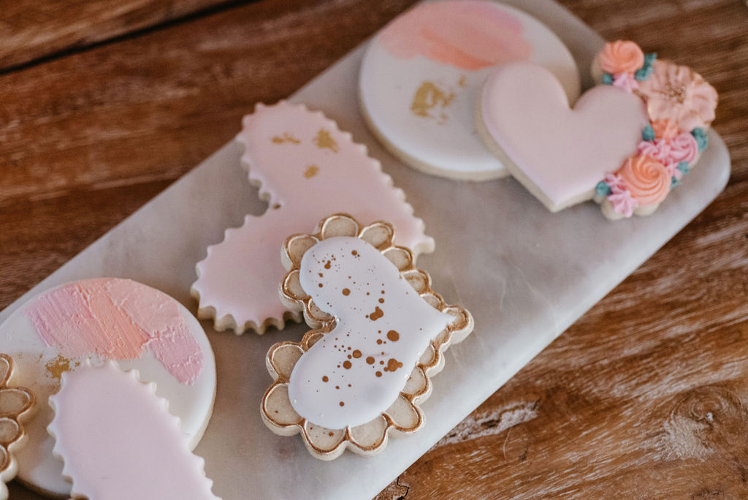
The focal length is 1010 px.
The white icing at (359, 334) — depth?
12.6 inches.
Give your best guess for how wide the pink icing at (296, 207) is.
3.1 inches.
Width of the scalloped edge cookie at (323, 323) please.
3.0 inches.
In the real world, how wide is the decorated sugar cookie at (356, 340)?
3.0 inches.
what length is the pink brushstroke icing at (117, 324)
2.2 inches.
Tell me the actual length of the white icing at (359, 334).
2.3 inches.
